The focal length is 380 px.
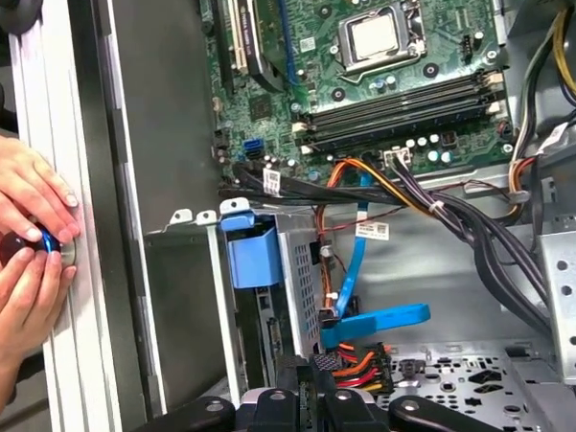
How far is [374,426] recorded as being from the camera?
0.09 meters

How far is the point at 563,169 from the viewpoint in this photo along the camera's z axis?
205mm

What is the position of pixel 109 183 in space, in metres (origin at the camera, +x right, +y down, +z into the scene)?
(-0.102, -0.019, 0.214)

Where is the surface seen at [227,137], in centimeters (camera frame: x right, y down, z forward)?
(-5.9, -7.6, 36.9)

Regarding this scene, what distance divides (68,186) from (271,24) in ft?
1.05

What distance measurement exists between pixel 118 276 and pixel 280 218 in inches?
3.84

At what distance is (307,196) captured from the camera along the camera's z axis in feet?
0.91

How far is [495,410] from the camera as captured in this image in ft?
0.72

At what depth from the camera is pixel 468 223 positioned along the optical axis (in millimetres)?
244

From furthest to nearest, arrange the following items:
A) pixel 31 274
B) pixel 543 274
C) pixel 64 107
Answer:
pixel 64 107 → pixel 31 274 → pixel 543 274

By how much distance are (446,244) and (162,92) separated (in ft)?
0.85

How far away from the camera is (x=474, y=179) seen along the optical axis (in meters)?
0.31

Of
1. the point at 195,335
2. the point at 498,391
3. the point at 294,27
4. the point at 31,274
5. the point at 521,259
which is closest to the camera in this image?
the point at 521,259

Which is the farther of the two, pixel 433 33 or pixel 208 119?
pixel 208 119

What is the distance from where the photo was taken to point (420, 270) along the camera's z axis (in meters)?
0.33

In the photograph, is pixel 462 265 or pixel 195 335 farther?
pixel 462 265

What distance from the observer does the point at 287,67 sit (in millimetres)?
335

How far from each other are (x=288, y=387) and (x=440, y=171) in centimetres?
23.6

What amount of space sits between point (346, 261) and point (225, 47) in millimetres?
233

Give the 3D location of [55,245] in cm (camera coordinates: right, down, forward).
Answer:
(-27.2, 3.5, 43.4)

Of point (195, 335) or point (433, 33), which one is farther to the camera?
point (433, 33)

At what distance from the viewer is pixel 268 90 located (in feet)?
1.05

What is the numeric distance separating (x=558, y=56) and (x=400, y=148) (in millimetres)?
119
